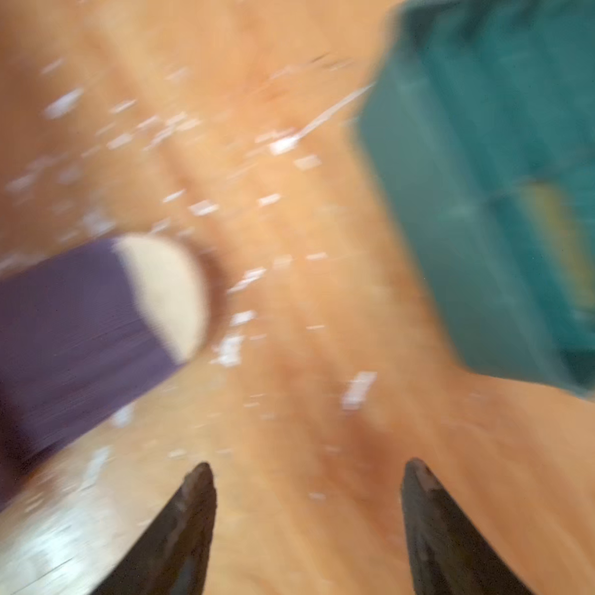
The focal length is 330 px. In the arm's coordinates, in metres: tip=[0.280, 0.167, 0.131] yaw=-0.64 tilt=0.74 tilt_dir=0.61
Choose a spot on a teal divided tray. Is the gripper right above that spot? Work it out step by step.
Teal divided tray: pixel (567, 195)
Spot straight below the gripper: (252, 419)
Offset right in the picture ≈ 0.220 m
Offset up in the picture ≈ 0.146 m
Picture right, in the arm's axes = (cos(yaw), sin(yaw)) = (cos(-0.64), sin(-0.64)) = (0.802, -0.597)
Picture up, in the arm's axes = (-sin(yaw), cos(yaw)) = (0.597, 0.802)
Move = offset right × picture right + offset up × picture up = 0.220 × (0.802, -0.597) + 0.146 × (0.597, 0.802) = (0.264, -0.014) m
New position = tip + move = (0.280, 0.167) + (0.264, -0.014) = (0.544, 0.153) m
Distance to move = √(0.264² + (-0.014)²) = 0.264 m
Lined up (within 0.02 m)? 0.264 ≥ 0.02, so no
